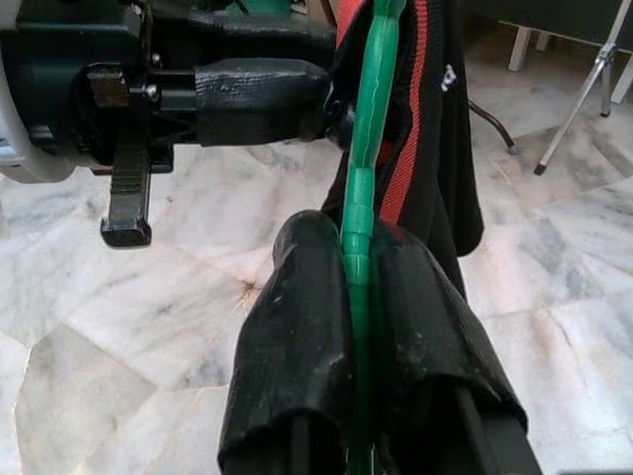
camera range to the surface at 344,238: 8.1 cm
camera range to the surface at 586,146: 135.3 cm
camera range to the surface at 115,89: 11.8 cm
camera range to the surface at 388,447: 6.5 cm
